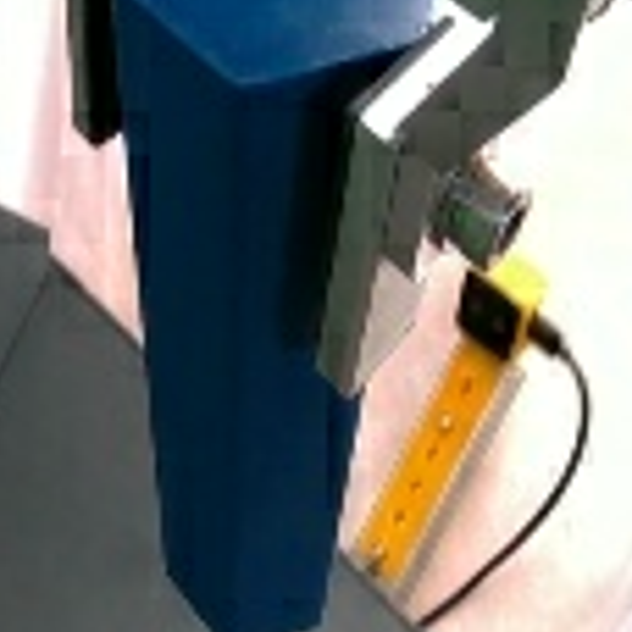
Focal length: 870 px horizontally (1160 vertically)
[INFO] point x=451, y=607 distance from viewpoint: 0.616 m
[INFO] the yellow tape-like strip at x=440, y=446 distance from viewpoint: 0.598 m
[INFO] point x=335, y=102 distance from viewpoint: 0.125 m
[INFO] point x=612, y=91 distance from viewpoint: 0.639 m
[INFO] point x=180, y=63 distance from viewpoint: 0.124 m
